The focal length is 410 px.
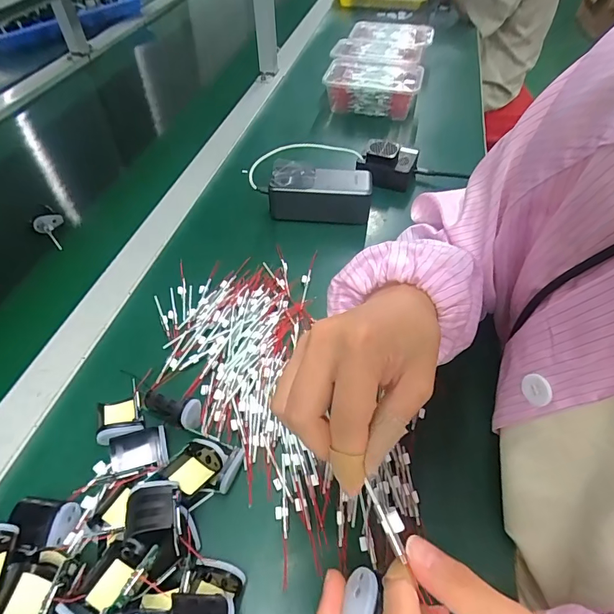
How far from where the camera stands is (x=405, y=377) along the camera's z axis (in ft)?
0.700

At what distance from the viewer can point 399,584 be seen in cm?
18.2

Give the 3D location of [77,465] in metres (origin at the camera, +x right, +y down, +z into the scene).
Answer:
(-0.190, 0.131, 0.335)

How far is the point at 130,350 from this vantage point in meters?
0.404

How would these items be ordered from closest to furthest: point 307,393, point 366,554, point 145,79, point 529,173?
point 307,393 → point 529,173 → point 366,554 → point 145,79

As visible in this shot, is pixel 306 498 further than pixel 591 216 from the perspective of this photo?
Yes

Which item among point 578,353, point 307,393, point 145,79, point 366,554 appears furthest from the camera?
point 145,79

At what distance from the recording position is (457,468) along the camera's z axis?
1.138ft

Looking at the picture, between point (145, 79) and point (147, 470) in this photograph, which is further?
point (145, 79)

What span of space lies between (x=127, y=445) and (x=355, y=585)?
0.711ft

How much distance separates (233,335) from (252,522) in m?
0.170

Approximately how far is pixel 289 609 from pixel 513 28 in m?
1.398

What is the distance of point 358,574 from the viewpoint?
0.656ft

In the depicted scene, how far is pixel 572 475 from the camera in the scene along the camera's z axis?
254 millimetres

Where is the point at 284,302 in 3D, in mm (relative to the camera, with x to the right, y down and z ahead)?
(-24, -4, 436)

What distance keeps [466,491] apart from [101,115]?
123.7 cm

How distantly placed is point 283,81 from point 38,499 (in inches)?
31.35

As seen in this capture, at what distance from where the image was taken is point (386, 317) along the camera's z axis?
0.216m

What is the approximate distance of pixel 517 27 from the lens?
1.104 meters

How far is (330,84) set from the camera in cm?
70.4

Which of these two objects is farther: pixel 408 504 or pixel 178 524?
pixel 408 504

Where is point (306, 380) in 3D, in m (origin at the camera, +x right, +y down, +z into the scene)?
(0.000, 0.037, 0.205)

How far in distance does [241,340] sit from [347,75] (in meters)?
0.547
